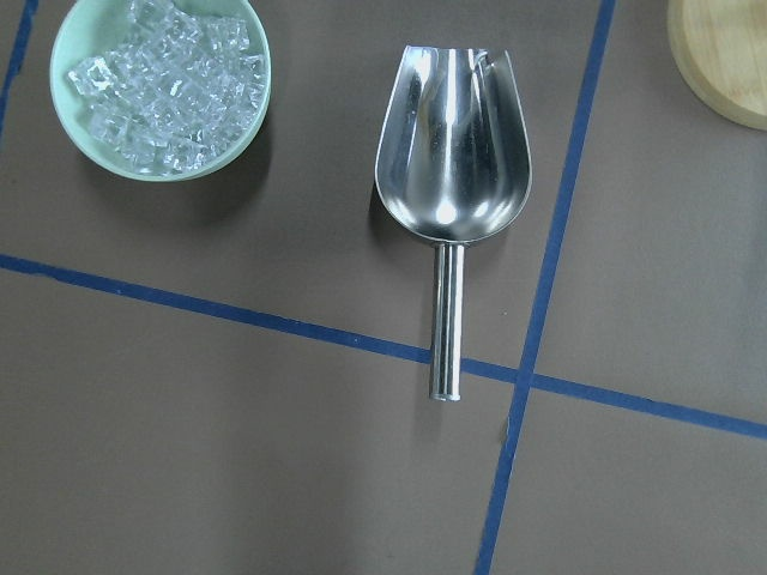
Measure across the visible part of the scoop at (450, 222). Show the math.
Actual size ≈ 23.6 cm
Edges: (442, 399), (459, 49)
Size in the image = √((459 − 442)² + (399 − 49)²) = 350 px
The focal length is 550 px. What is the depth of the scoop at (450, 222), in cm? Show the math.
Distance = focal length × actual size ÷ size in the image = 550 × 23.6 ÷ 350 = 37.1 cm
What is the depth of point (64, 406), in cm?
38.6
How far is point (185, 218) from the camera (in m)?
0.390
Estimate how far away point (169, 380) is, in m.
0.386
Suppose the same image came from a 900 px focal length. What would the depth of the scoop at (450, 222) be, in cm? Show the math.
Distance = focal length × actual size ÷ size in the image = 900 × 23.6 ÷ 350 = 60.7 cm
